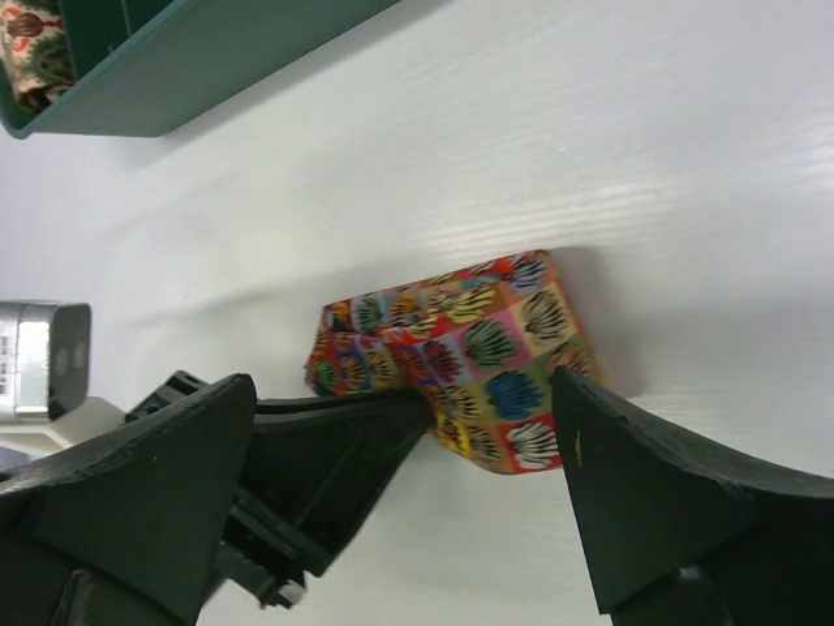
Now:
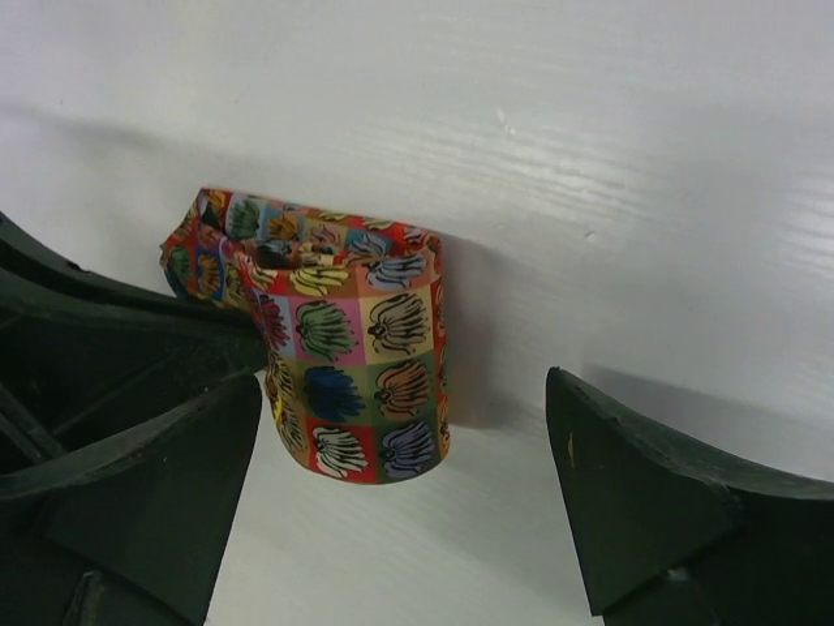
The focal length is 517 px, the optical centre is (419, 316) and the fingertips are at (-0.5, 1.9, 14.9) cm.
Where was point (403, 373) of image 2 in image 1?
[564, 355]
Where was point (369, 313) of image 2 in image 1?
[520, 316]
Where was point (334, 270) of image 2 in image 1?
[482, 293]
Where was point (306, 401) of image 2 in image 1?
[493, 411]
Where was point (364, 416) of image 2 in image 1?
[545, 404]
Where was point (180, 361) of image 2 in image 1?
[365, 440]
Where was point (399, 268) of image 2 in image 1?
[529, 272]
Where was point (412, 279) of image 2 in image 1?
[542, 278]
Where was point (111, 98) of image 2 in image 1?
[225, 274]
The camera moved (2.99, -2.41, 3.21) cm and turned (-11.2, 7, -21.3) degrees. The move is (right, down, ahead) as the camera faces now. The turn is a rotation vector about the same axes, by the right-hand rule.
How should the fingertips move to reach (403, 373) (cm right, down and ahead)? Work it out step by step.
Same point in image 1: (564, 355)
Lens distortion: small
Corrected for the turn = (564, 355) rotated by (11.2, -7, 21.3) degrees = (494, 293)
Disparity in x = 494 - 403 = 91 px
Pixels from centre = 494 - 419 = 75 px
Depth = (focal length * move right - pixels from centre * move ahead) / disparity = (517 * 2.99 - 75 * 3.21) / 91 = (1545.83 - 240.75) / 91 = 1305.08 / 91 = 14.3 cm
Right of the camera = (x - centre x) * depth / focal length = (403 - 419) * 14.3 / 517 = -0.4 cm
Down from the camera = (y - centre y) * depth / focal length = (373 - 316) * 14.3 / 517 = 1.6 cm
From the fingertips = (right, down, depth) - fingertips = (-0.4, 1.6, 14.3) - (-0.5, 1.9, 14.9) = (0.1, -0.3, -0.6) cm
Would the fingertips close on that exact spot? yes
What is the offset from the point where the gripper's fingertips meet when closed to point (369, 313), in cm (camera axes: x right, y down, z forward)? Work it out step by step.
Same point in image 1: (520, 316)
Lens distortion: small
Corrected for the turn = (520, 316) rotated by (11.2, -7, 21.3) degrees = (470, 242)
Disparity in x = 470 - 369 = 101 px
Pixels from centre = 470 - 419 = 51 px
Depth = (focal length * move right - pixels from centre * move ahead) / disparity = (517 * 2.99 - 51 * 3.21) / 101 = (1545.83 - 163.71) / 101 = 1382.12 / 101 = 13.7 cm
Right of the camera = (x - centre x) * depth / focal length = (369 - 419) * 13.7 / 517 = -1.3 cm
Down from the camera = (y - centre y) * depth / focal length = (313 - 316) * 13.7 / 517 = -0.1 cm
From the fingertips = (right, down, depth) - fingertips = (-1.3, -0.1, 13.7) - (-0.5, 1.9, 14.9) = (-0.8, -2.0, -1.2) cm
Would the fingertips close on that exact spot? no
